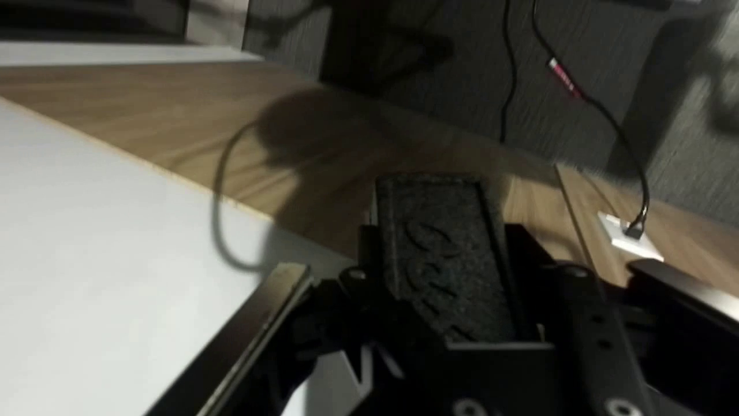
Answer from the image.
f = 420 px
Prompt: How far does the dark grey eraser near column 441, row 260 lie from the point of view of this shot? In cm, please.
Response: 14.5

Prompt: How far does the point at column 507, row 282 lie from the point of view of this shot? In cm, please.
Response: 13.9

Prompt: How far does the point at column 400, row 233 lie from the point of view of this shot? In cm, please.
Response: 15.1

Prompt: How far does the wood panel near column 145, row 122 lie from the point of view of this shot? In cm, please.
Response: 62.4

